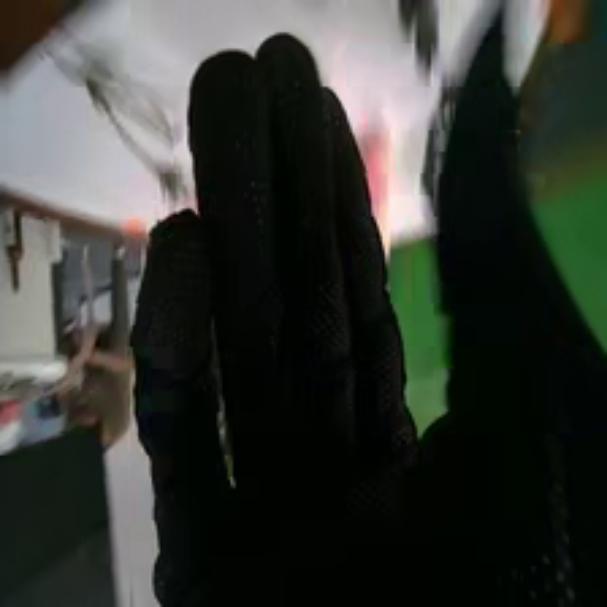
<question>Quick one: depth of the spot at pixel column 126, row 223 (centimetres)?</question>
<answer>25 cm.</answer>
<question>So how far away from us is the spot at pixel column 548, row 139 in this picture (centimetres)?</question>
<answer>32 cm.</answer>
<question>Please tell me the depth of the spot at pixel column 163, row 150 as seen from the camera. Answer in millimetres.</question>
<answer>190 mm.</answer>
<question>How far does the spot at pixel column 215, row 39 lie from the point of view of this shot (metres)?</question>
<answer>0.14 m.</answer>
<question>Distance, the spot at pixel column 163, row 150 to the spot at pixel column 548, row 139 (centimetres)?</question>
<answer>37 cm.</answer>
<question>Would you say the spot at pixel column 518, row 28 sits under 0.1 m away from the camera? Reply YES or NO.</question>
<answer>NO.</answer>
